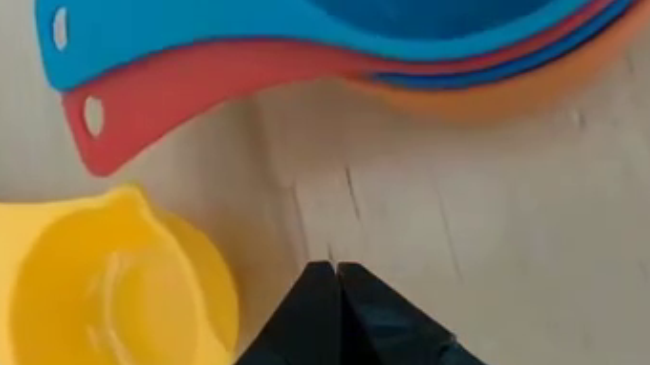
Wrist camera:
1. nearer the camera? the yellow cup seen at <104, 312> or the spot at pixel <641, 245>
The nearer one is the spot at pixel <641, 245>.
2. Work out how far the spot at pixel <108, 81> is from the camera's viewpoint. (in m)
About 0.130 m from the camera.
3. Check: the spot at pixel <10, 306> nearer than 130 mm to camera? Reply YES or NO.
NO
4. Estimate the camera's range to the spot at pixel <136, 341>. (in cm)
Somewhere near 18.6 cm.
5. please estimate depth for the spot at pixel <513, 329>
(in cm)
Roughly 15.7 cm from the viewpoint.
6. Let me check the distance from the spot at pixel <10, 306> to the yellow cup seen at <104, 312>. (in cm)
Straight line: 2.8 cm.
